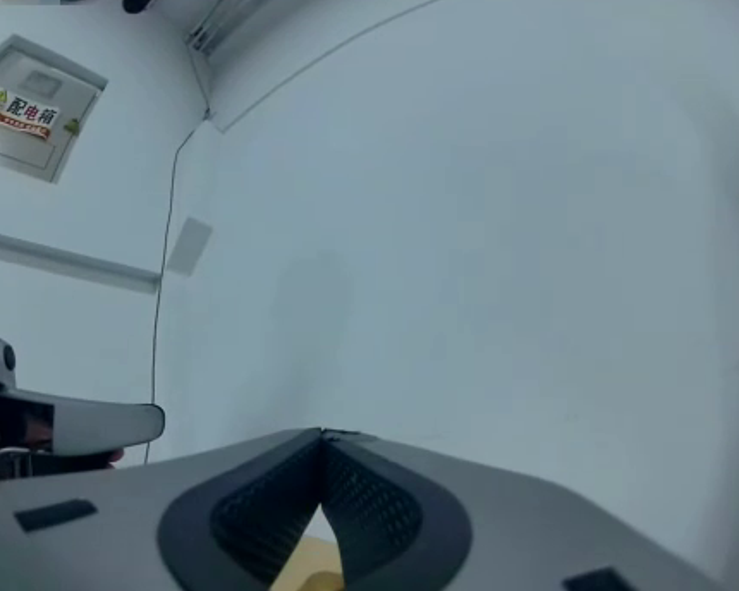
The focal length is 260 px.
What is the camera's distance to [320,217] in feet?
1.908

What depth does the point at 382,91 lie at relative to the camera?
58.2 cm

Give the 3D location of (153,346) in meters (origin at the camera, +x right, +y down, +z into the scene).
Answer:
(-0.648, 0.156, 0.612)

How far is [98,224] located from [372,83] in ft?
2.871

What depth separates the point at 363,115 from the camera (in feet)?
1.937

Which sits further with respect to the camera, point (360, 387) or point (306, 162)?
point (306, 162)

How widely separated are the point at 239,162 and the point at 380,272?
2.240 ft

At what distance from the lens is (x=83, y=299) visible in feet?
1.504

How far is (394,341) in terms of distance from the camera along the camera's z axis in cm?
46.6

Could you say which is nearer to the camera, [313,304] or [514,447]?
[514,447]

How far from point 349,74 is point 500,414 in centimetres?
91.8

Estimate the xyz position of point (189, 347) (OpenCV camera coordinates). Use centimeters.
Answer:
(-56.8, 17.0, 69.4)

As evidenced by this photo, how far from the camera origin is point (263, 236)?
645 millimetres

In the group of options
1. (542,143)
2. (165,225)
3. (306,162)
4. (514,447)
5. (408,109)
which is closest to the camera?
(514,447)

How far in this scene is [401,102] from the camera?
554mm

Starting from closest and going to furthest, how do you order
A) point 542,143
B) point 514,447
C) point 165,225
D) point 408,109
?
point 514,447, point 542,143, point 408,109, point 165,225

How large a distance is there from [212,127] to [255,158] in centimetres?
37.1

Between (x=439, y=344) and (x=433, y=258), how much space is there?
15.0 cm

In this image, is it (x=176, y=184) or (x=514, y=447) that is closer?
(x=514, y=447)

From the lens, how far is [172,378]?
2.081ft

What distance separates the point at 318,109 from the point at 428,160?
413mm

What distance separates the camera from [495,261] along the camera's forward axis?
16.72 inches

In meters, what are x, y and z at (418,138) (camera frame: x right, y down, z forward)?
(0.115, -0.338, 0.520)
